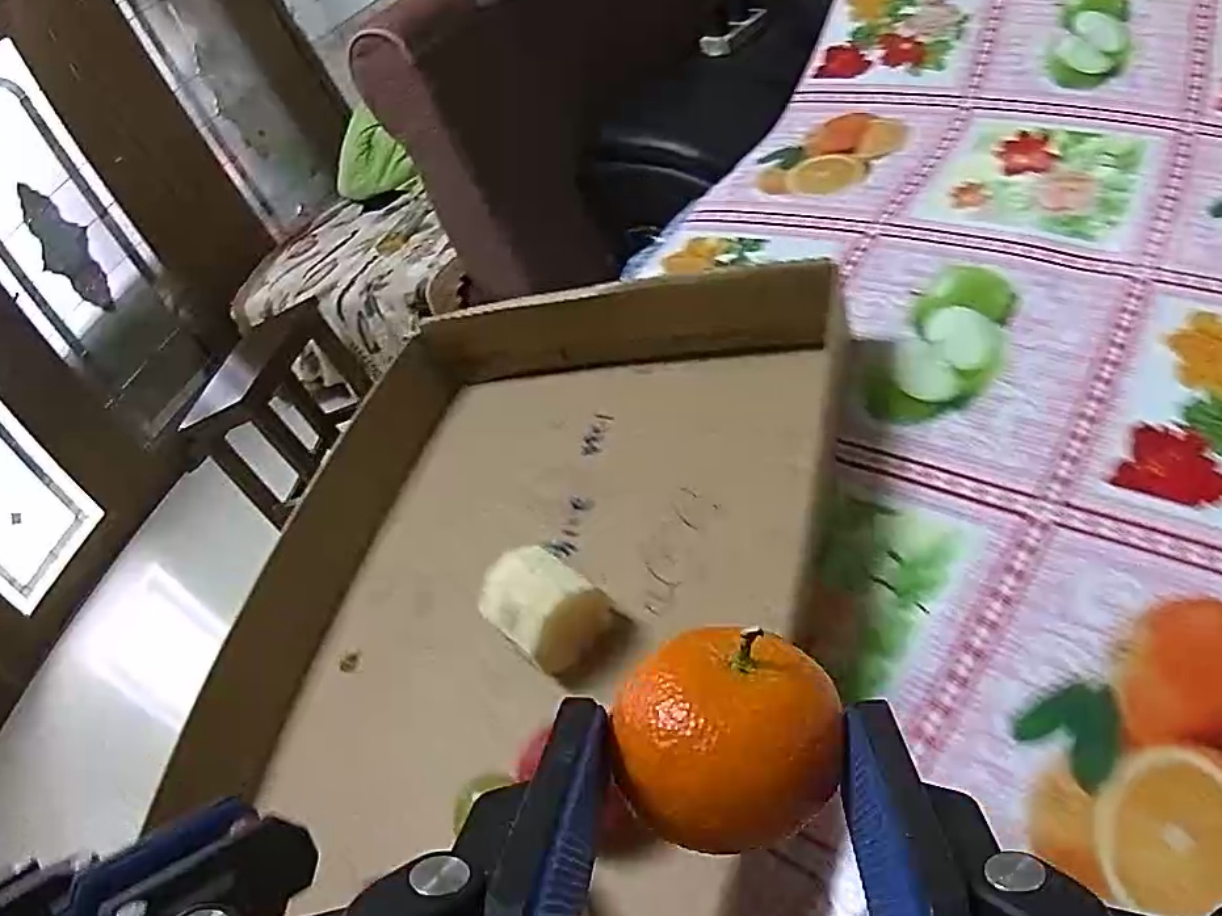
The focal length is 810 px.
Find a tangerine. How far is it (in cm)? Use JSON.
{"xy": [731, 726], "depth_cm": 10.7}
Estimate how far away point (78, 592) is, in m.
2.29
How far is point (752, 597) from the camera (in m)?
0.24
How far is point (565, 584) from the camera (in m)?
0.23
